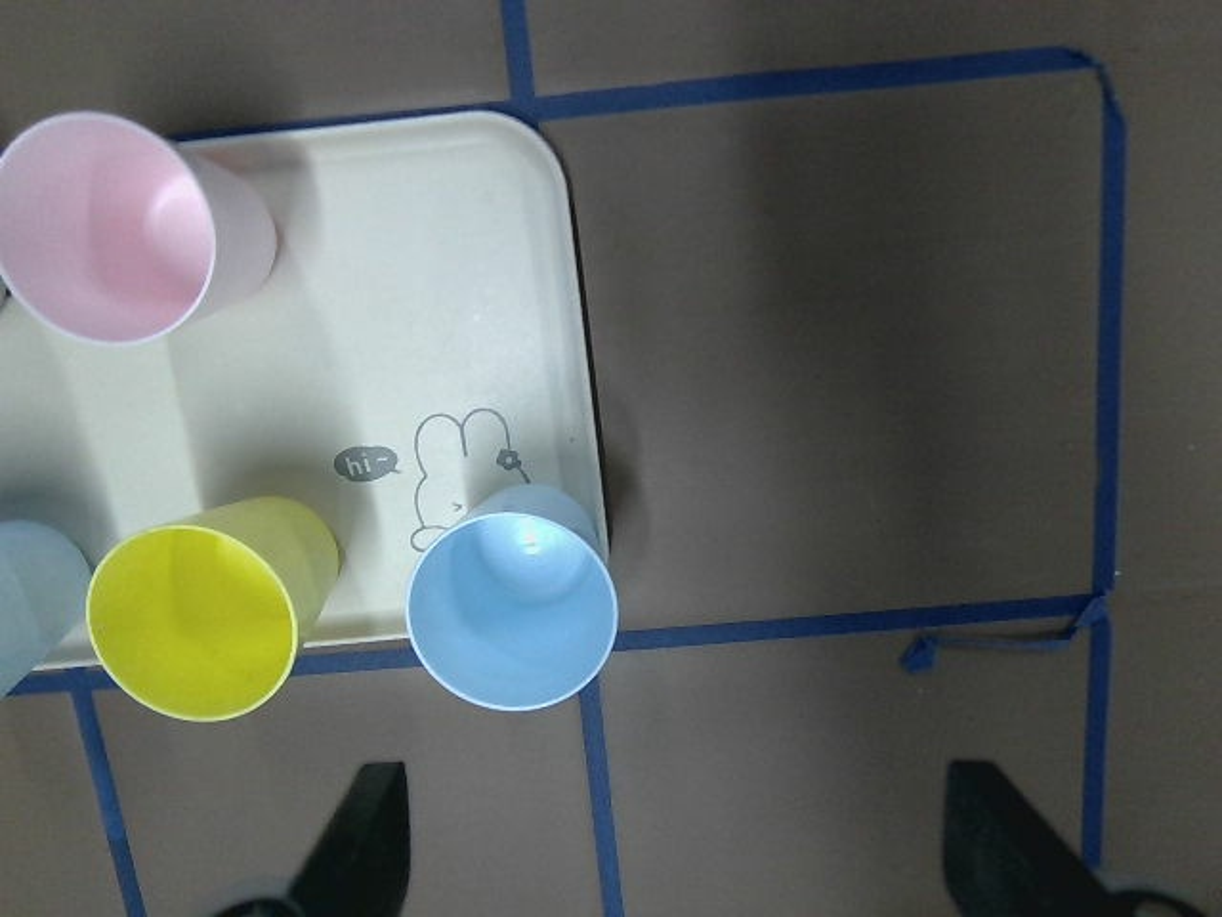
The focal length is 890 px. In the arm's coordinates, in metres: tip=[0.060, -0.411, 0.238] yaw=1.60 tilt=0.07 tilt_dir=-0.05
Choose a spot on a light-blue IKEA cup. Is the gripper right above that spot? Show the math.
Light-blue IKEA cup: at (510, 593)
Spot straight below the gripper: (650, 494)
Error right in the picture ≈ -0.063 m
Error up in the picture ≈ -0.041 m
Picture right, in the arm's axes = (cos(yaw), sin(yaw)) = (cos(1.60), sin(1.60)) = (-0.029, 1.000)
Picture up, in the arm's axes = (-sin(yaw), cos(yaw)) = (-1.000, -0.029)
Move = error right × picture right + error up × picture up = -0.063 × (-0.029, 1.000) + (-0.041) × (-1.000, -0.029) = (0.043, -0.062) m
Goal = tip + move = (0.060, -0.411) + (0.043, -0.062) = (0.103, -0.473) m
Distance to move = √(0.043² + (-0.062)²) = 0.075 m
Lined up (within 0.02 m)? 0.075 ≥ 0.02, so no
